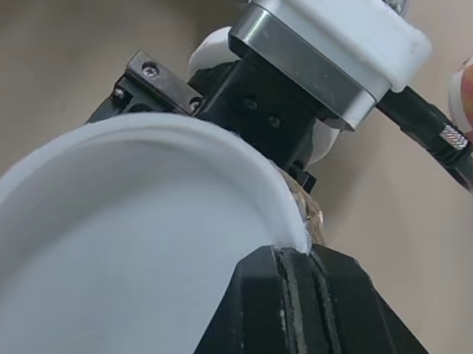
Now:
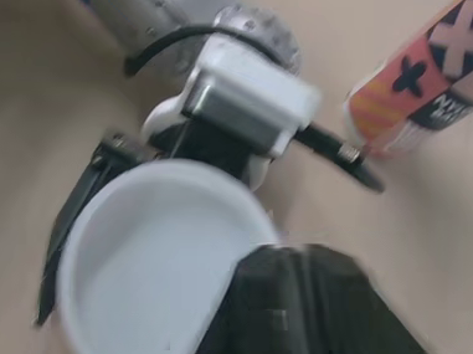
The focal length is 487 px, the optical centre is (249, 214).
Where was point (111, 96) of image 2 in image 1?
[170, 17]
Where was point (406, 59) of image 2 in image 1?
out of view
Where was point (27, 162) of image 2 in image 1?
[56, 81]
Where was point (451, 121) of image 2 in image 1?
out of view
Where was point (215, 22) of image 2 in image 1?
out of view
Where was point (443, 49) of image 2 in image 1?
out of view
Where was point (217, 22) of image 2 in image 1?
out of view
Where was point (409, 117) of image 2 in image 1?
out of view
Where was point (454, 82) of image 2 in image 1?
out of view
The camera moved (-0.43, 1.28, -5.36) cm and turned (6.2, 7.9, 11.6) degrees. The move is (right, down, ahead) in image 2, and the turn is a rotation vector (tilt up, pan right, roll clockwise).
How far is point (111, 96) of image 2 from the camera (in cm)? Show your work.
Same point in image 1: (170, 17)
Lens distortion: small
With the camera's turn undone = (170, 17) rotated by (-6.2, -7.9, -11.6) degrees = (70, 96)
Parallax in x = 70 - 111 = -41 px
Pixels from centre = 70 - 249 = -179 px
Depth = (focal length * move right - pixels from centre * move ahead) / parallax = (487 * (-0.43) - (-179) * (-5.36)) / (-41) = (-209.41 - 959.44) / (-41) = -1168.85 / (-41) = 28.5 cm
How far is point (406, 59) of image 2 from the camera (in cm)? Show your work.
Same point in image 1: out of view, so can't triangulate
Depth: about 31.4 cm
